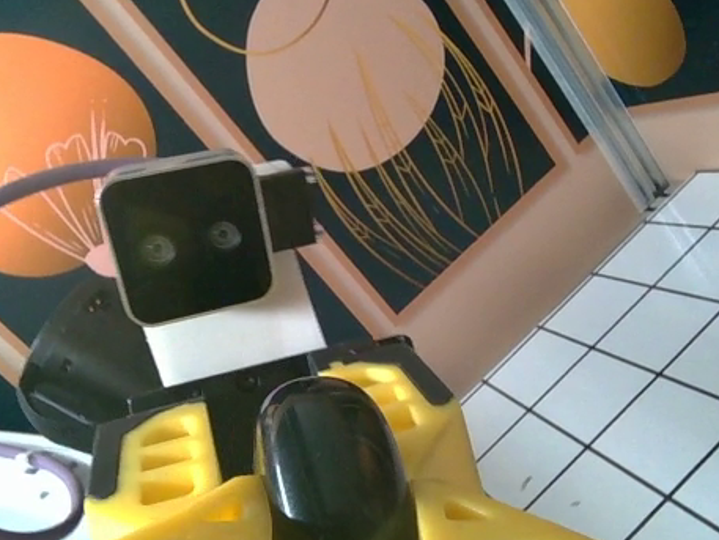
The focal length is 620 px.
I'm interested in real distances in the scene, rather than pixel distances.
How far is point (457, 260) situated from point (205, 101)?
383 millimetres

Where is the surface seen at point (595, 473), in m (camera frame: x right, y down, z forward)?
(0.214, 0.184, 0.564)

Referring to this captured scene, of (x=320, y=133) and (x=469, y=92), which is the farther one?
(x=469, y=92)

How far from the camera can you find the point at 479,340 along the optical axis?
2.835ft

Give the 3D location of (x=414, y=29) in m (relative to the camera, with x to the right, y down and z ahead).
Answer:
(0.069, -0.303, 0.793)

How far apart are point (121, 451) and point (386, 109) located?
0.712m

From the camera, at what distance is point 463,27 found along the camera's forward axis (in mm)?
812

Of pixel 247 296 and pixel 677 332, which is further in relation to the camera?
pixel 677 332

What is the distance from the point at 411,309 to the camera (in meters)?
0.835

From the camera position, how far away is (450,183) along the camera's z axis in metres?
0.834

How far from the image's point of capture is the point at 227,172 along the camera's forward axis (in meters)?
0.163

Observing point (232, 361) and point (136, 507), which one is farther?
point (232, 361)

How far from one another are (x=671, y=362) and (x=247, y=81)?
1.804 feet

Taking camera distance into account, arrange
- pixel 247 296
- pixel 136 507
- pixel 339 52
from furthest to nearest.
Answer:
1. pixel 339 52
2. pixel 247 296
3. pixel 136 507

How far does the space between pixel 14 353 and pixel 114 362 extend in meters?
0.529

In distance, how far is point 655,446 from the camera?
54.7 cm

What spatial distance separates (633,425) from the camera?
0.580 m

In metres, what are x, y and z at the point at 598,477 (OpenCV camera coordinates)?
(0.214, 0.187, 0.559)

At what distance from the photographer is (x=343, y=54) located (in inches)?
30.29

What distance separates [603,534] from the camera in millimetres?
510

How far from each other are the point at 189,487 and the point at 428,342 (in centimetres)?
73.9

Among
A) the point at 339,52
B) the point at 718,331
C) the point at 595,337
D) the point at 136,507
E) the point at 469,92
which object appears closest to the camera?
the point at 136,507

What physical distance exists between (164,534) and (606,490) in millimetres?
553
